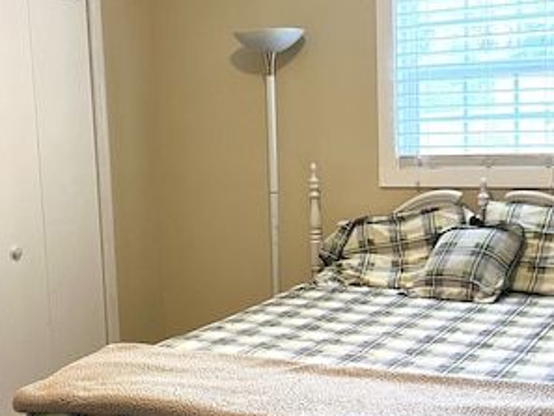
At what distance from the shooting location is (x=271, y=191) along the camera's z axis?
4100 mm

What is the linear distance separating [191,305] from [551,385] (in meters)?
2.50

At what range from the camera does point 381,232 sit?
371 cm

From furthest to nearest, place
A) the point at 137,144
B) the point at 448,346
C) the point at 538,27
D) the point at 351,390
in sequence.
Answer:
the point at 137,144
the point at 538,27
the point at 448,346
the point at 351,390

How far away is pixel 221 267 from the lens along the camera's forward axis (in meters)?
4.32

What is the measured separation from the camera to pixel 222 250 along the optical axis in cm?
431

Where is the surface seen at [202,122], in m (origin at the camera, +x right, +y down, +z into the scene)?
(-0.35, -0.40, 4.29)

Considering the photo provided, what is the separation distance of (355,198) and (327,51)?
0.64 meters

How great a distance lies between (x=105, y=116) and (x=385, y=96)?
123 centimetres

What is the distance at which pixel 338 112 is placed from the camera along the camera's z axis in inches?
156

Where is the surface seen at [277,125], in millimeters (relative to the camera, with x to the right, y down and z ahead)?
(-2, -365, 4097)

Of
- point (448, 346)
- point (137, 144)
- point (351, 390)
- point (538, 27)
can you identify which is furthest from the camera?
point (137, 144)

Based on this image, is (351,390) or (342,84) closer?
(351,390)

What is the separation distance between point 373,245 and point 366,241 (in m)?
0.04

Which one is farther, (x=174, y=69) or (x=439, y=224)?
(x=174, y=69)

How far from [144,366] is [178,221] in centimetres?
208

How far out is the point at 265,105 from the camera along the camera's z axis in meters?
4.11

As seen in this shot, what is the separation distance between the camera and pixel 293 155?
4.08 metres

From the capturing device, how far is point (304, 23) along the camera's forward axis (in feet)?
13.1

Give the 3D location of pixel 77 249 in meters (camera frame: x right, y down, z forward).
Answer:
(-0.87, 0.18, 3.94)

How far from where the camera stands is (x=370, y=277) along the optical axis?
361cm

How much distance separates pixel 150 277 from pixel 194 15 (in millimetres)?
1250

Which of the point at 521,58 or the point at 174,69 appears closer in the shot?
the point at 521,58
